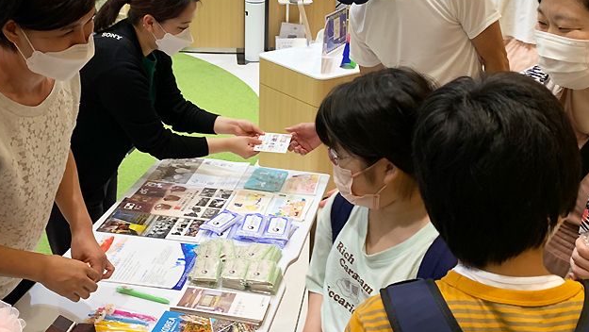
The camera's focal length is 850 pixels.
how far is it the white face mask located at (570,59) to the pen located at (141,295)
Measure in centimeters. Don't use digits.
Ninety-nine centimetres.
Depth comparison between the pen located at (141,295) and the spot at pixel (413,54): which is farther?
The spot at pixel (413,54).
Estimate depth: the white face mask located at (570,59). Measure in centimeters. Don't use digits.
One hundred seventy-one centimetres.
Say which is nearer to the lens: the spot at pixel (155,257) or the spot at pixel (417,26).
The spot at pixel (155,257).
How far is the spot at pixel (417,26) from the spot at pixel (413,54)? Measure in centimeters. Don't use digits.
Eight centimetres.
Please report the distance between the lens and the spot at pixel (171,227). Measure in centimeters. Don't use digits.
Two hundred centimetres.
how far apart the spot at pixel (171,227) and the spot at pixel (155,257)
Measure in centimeters. Don't use digits.
Thirteen centimetres.
